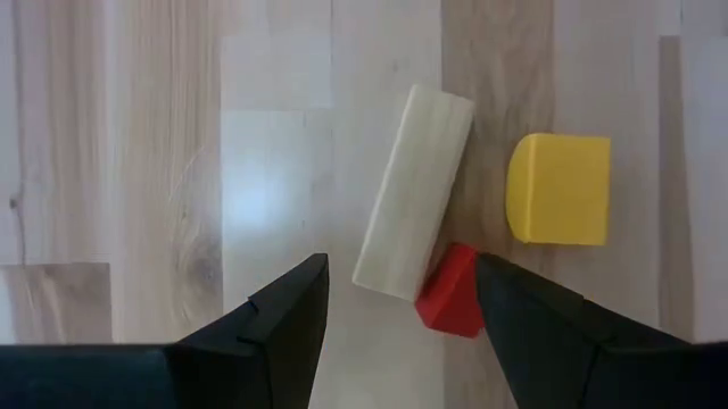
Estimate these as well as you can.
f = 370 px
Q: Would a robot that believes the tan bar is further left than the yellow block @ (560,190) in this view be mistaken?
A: no
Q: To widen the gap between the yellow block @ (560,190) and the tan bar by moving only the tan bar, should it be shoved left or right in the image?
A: left
